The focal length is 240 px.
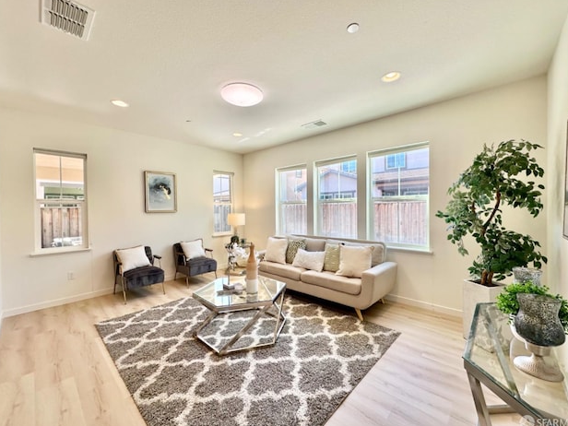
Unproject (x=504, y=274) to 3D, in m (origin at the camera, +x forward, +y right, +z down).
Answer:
(2.22, 2.05, 0.57)

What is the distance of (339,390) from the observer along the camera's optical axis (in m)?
1.82

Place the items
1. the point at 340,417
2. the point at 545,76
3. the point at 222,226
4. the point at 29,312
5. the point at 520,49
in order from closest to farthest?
the point at 340,417
the point at 520,49
the point at 545,76
the point at 29,312
the point at 222,226

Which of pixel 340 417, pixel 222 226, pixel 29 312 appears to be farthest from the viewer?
pixel 222 226

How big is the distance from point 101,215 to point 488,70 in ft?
17.7

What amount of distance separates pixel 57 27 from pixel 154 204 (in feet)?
10.2

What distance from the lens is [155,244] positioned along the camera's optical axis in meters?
4.53

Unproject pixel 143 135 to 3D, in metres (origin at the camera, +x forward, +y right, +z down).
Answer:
(4.34, -2.51, -1.40)

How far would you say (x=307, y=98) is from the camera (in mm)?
2921

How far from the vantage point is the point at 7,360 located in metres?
2.26

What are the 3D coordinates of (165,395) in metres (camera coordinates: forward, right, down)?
(1.80, -0.87, 1.34)

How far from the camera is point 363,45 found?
197 centimetres

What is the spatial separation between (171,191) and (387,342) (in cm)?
432

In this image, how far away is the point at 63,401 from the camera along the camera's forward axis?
177 centimetres

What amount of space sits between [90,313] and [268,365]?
268 centimetres

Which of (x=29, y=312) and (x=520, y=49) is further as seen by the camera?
(x=29, y=312)

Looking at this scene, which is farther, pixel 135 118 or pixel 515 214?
pixel 135 118

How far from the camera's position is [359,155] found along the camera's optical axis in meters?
3.85

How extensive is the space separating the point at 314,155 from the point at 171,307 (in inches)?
133

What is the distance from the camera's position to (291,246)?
4182 mm

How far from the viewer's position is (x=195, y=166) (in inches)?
199

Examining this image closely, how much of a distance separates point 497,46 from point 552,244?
180 centimetres

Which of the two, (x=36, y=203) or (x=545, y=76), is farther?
(x=36, y=203)
